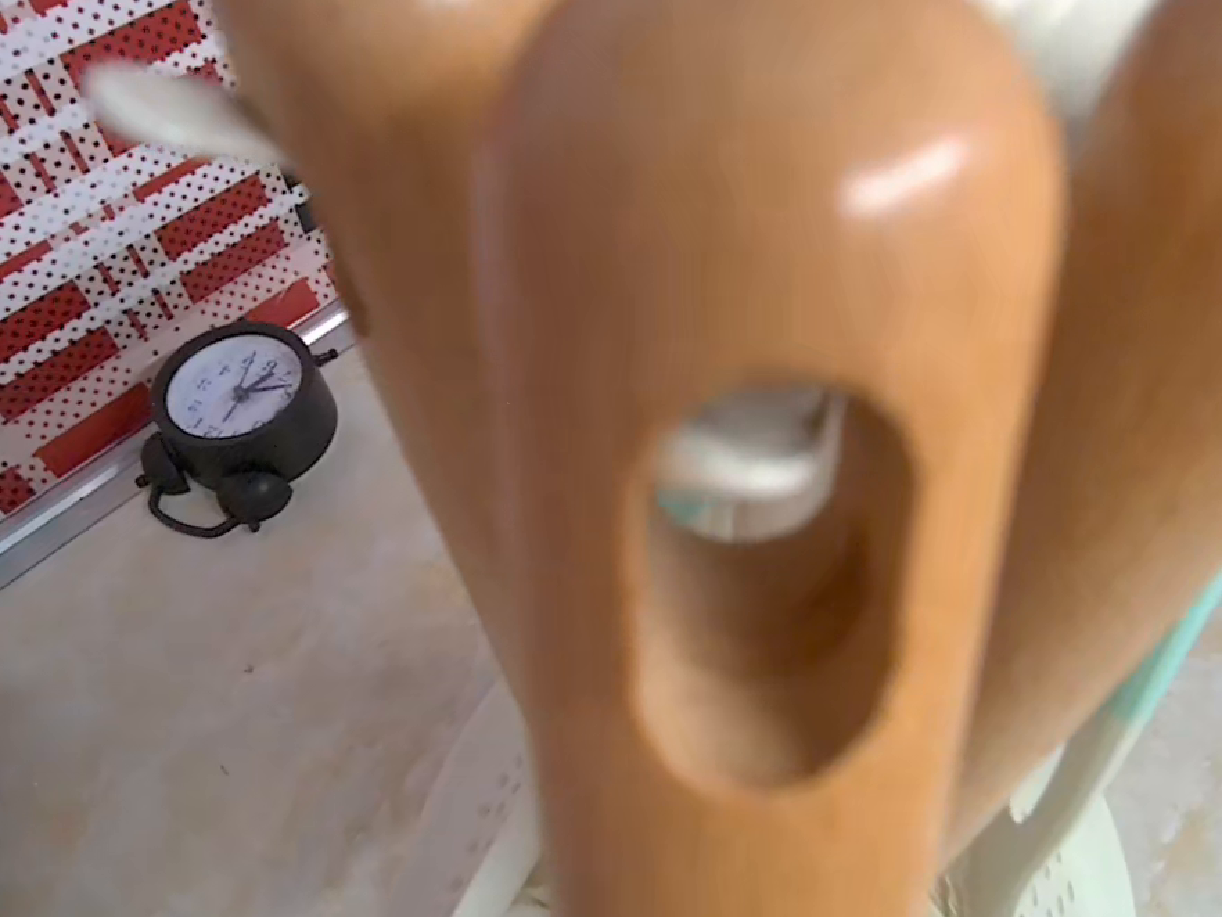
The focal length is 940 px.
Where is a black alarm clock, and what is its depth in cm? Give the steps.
Position in the image: (244, 394)
Endpoints: (224, 533), (256, 323)
Span in the image = sqrt((256 - 224)**2 + (533 - 323)**2) = 212 px
Physical span ~ 11.4 cm
Depth = focal length * physical span / span in the image = 940 * 11.4 / 212 = 50.5 cm
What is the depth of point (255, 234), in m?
0.576
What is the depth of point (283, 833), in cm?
42.4
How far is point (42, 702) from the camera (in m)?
0.454
